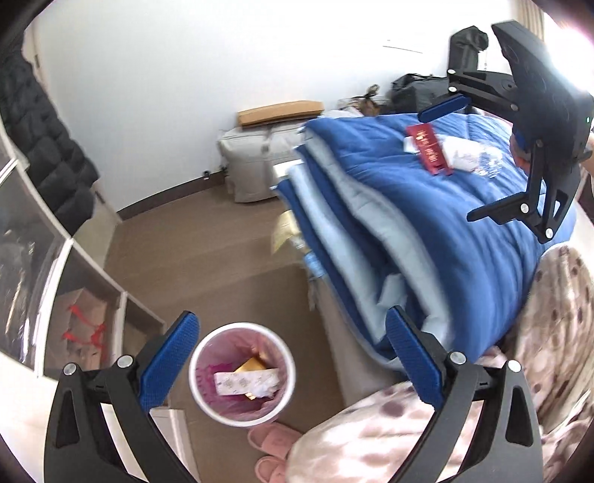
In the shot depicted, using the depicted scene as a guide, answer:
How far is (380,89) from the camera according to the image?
3.643ft

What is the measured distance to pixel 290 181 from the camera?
490 millimetres

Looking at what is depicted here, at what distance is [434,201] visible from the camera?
237 mm

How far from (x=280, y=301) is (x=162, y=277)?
0.605 m

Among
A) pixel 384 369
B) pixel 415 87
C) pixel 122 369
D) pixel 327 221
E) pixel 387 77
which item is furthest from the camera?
pixel 387 77

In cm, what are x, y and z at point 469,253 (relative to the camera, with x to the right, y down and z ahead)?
(18.7, 1.2, 19.9)

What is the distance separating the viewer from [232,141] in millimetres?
908

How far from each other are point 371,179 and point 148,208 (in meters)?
1.525

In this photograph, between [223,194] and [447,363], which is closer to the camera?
[447,363]

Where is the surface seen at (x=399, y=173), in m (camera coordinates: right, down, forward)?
(0.144, -0.096, 0.291)

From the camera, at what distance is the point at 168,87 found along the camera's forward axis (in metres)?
0.835

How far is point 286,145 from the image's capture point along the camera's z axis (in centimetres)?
94.9

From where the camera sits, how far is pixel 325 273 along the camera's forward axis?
0.382 meters

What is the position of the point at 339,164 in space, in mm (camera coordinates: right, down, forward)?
(69, -127, 360)

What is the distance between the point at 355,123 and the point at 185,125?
1.025 meters

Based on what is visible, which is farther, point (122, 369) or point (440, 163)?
point (440, 163)

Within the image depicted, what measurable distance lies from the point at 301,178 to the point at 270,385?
55.2cm

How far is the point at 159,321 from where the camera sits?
788mm

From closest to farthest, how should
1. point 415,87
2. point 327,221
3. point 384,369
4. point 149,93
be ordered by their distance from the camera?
point 384,369 → point 327,221 → point 149,93 → point 415,87

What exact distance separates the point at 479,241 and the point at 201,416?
2.982 feet

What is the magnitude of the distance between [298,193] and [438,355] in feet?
1.359

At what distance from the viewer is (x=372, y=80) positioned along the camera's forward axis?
1062 mm
